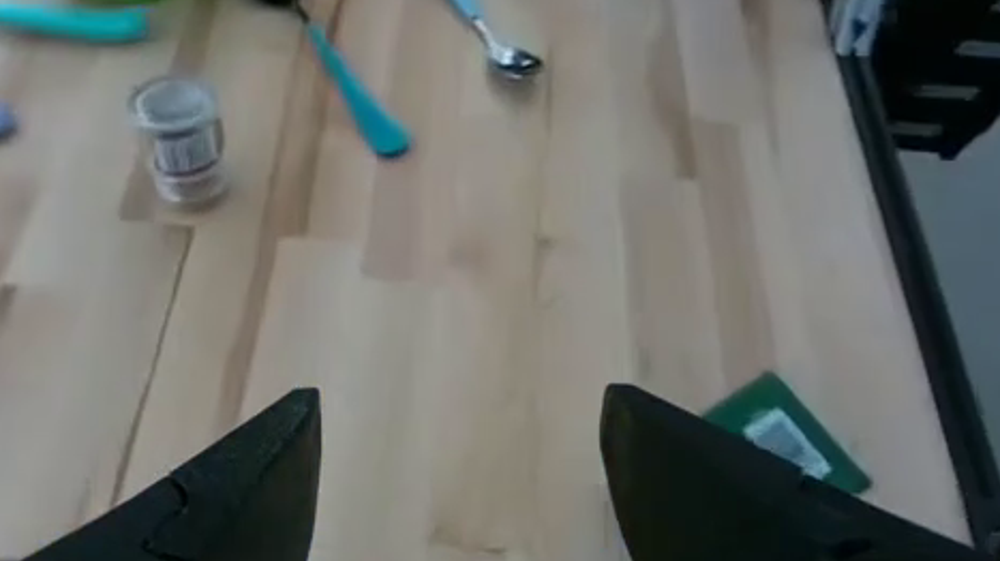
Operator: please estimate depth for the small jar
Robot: Roughly 12.7 inches.
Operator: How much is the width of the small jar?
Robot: Roughly 1.4 inches.
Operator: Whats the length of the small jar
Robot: Roughly 2.6 inches.
